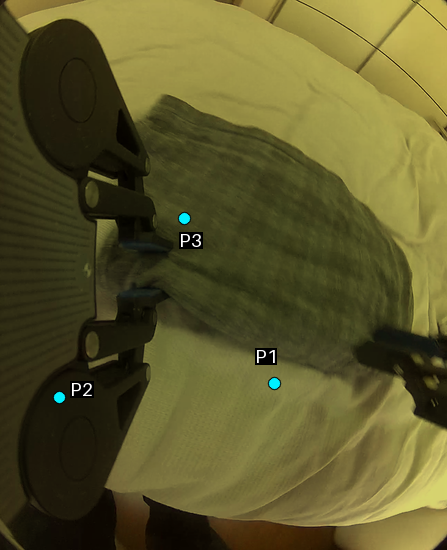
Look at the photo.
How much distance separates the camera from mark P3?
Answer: 152 mm.
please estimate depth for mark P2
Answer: 42 mm.
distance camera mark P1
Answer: 144 mm.
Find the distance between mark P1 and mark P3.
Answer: 115 mm.
